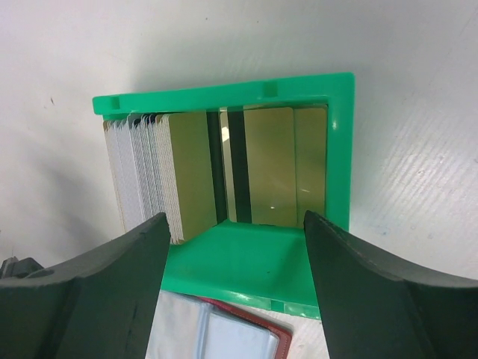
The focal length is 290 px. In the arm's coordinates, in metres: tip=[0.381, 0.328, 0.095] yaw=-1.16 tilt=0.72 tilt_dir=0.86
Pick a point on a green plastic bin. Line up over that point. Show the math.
Green plastic bin: at (241, 263)
Going straight down, the gripper lands at: (272, 185)
Error right in the picture ≈ -0.009 m
Error up in the picture ≈ -0.043 m
Picture right, in the arm's axes = (cos(yaw), sin(yaw)) = (cos(-1.16), sin(-1.16)) = (0.399, -0.917)
Picture up, in the arm's axes = (-sin(yaw), cos(yaw)) = (0.917, 0.399)
Move = error right × picture right + error up × picture up = -0.009 × (0.399, -0.917) + (-0.043) × (0.917, 0.399) = (-0.043, -0.009) m
New position = tip + move = (0.381, 0.328) + (-0.043, -0.009) = (0.338, 0.319) m
Distance to move = √((-0.043)² + (-0.009)²) = 0.044 m
Lined up before moving (within 0.02 m)? 0.044 ≥ 0.02, so no
